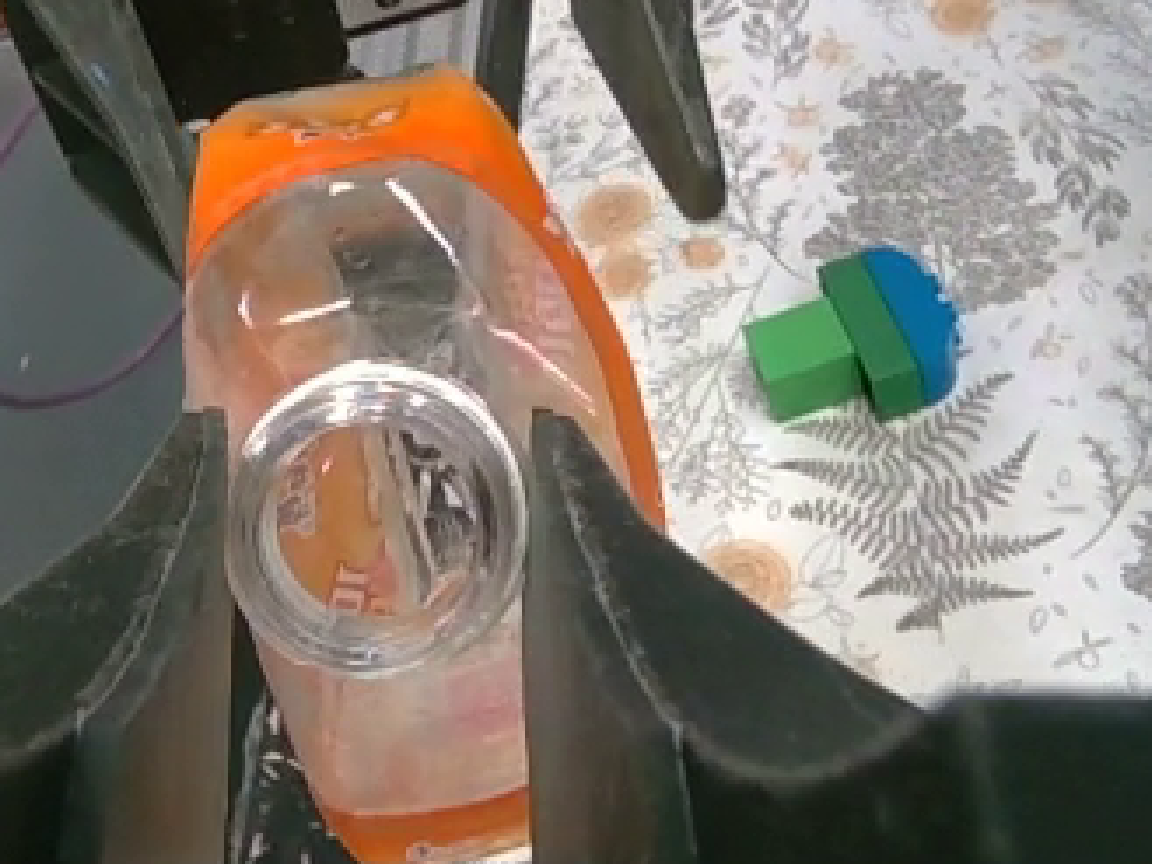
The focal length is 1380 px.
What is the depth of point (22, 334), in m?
0.81
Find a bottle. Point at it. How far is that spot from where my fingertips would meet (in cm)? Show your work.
Where the fingertips would meet: pixel (394, 437), depth ~ 14.9 cm
Bottle: pixel (393, 299), depth ~ 16.3 cm
Forward = object depth - fingertip depth = 16.3 - 14.9 = 1.4 cm
Right of the fingertips ~ 0.0 cm
Down from the fingertips ~ -1.5 cm
Straight-line distance = sqrt(forward**2 + right**2 + down**2) = sqrt(1.4**2 + 0.0**2 + (-1.5)**2) = 2.1 cm
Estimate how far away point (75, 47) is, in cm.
21.7
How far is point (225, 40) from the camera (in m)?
0.26
